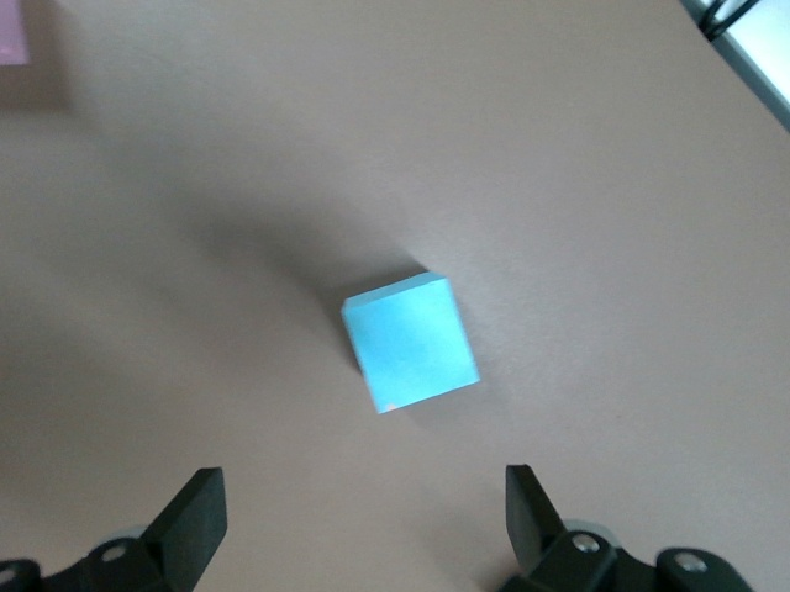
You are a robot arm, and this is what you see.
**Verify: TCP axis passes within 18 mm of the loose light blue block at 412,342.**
No

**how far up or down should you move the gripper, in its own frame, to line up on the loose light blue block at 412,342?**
Up 24 mm

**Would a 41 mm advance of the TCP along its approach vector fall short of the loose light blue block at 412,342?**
Yes

